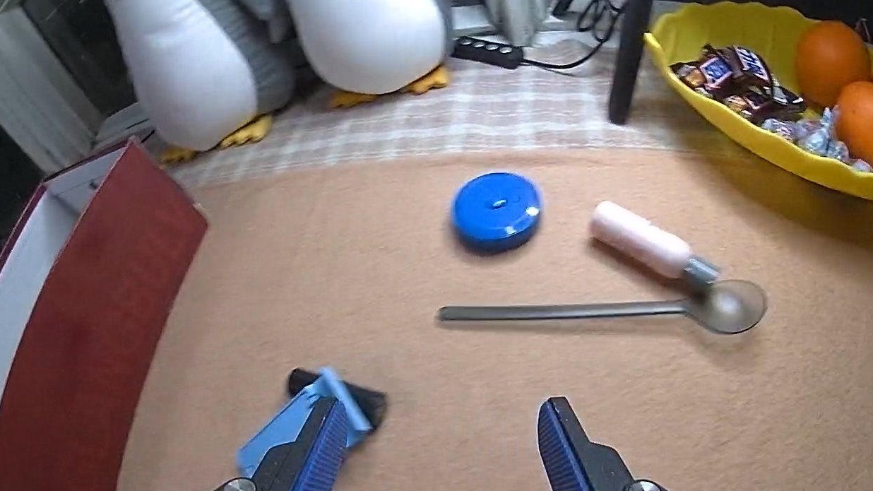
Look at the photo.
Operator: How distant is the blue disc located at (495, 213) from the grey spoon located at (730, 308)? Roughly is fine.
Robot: Best guess: 13 centimeters.
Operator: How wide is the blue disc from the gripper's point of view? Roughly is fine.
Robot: That'd be about 5 centimeters.
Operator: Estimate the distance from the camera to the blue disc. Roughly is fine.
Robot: Somewhere near 23 centimeters.
